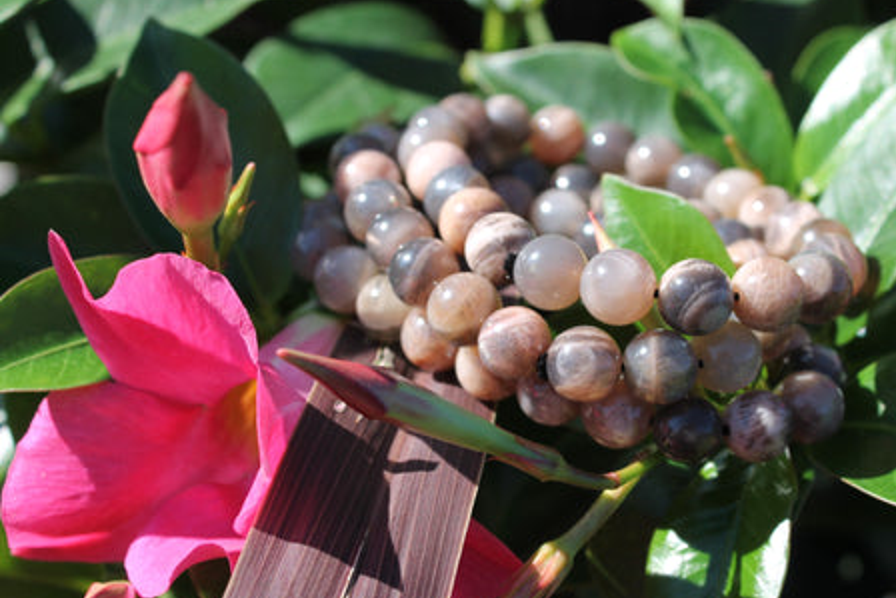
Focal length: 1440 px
- the green leaf located at (x=247, y=145) - width: 2.4 cm
- the pink flower located at (x=187, y=155) - width: 1.0 cm
- the green leaf located at (x=247, y=145) distance to camera: 19.5 cm
